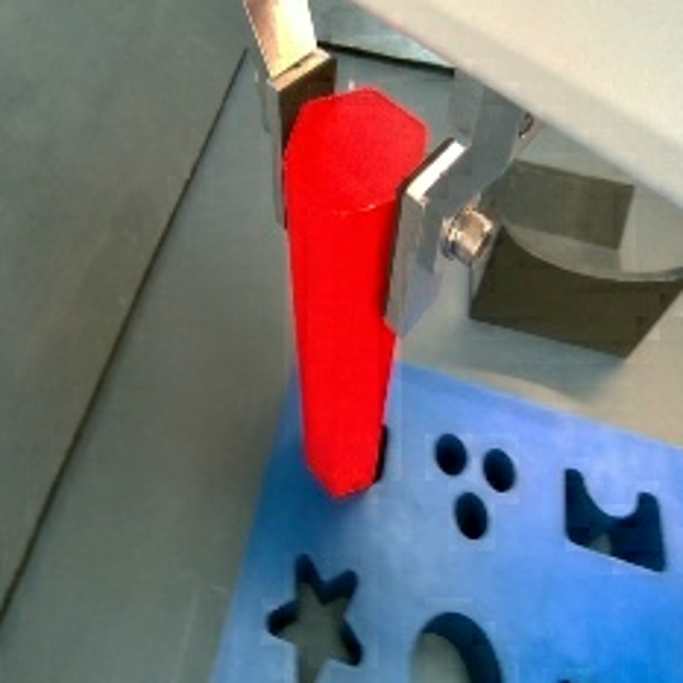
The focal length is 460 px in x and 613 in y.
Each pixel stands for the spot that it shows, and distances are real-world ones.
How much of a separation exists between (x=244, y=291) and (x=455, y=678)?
239 millimetres

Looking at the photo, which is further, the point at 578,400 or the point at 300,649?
the point at 578,400

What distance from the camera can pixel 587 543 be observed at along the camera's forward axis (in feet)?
0.903

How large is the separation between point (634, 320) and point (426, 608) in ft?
0.719

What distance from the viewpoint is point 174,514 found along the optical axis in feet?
0.914

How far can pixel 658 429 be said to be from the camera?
0.325m

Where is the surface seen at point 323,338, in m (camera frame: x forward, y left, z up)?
(0.148, 0.006, 0.001)

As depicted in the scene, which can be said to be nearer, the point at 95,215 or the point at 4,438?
the point at 4,438

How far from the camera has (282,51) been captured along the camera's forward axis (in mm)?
125

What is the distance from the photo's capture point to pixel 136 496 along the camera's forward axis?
282 millimetres

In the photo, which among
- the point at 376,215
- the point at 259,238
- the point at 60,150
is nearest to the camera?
the point at 376,215

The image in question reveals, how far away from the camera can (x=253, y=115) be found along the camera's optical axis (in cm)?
44.4

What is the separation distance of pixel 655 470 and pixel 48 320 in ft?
1.197

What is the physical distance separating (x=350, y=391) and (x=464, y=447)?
11.4 cm

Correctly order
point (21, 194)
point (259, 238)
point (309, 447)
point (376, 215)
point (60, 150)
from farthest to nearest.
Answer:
point (259, 238), point (60, 150), point (21, 194), point (309, 447), point (376, 215)

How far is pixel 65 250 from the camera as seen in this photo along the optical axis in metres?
0.295

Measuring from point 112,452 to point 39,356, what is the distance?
2.50 inches

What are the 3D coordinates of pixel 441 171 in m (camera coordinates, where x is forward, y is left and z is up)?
(0.111, -0.024, 0.031)

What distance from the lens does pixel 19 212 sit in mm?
270

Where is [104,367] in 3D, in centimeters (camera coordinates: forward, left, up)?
(31.6, 16.8, -1.4)

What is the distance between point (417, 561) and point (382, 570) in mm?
18

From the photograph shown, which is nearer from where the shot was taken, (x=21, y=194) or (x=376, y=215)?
(x=376, y=215)

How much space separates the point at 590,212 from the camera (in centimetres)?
38.2
